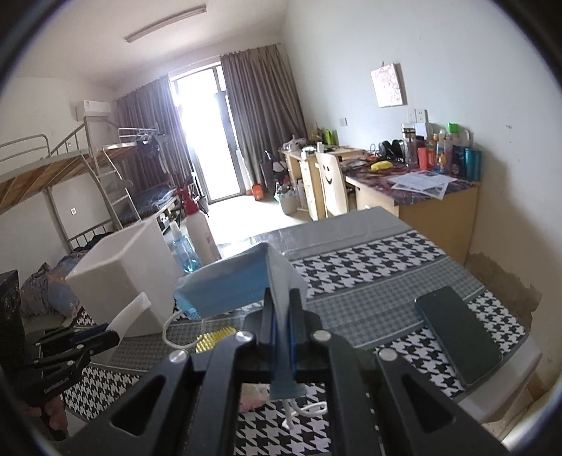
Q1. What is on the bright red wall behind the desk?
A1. The wall is white, not red; a sheet of paper hangs on it.

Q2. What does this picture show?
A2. A robot's dark gripper reaches over a table with a black-and-white patterned cover and several items on it, in a room with a bunk bed, a desk and a tall bright window.

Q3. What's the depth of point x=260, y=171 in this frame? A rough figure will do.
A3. 3550 mm.

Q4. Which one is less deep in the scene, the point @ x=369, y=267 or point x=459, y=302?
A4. Point x=459, y=302.

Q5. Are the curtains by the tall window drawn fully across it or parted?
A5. Parted

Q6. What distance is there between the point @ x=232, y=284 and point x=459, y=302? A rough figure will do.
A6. 307 mm.

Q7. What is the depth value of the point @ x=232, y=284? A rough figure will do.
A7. 138 mm.

